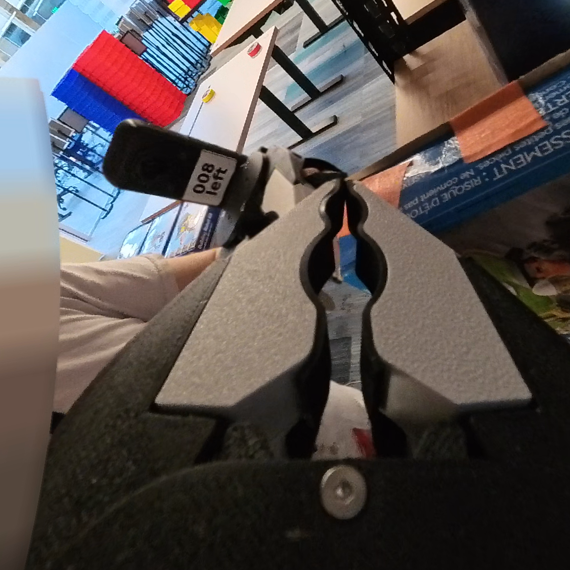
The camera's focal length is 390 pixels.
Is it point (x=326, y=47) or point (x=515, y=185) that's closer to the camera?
point (x=515, y=185)

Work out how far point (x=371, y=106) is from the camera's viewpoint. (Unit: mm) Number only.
2466

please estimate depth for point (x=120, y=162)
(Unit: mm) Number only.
251

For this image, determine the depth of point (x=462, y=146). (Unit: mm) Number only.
117

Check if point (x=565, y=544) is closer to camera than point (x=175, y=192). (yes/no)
yes

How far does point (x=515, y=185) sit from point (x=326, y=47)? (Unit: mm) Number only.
3949

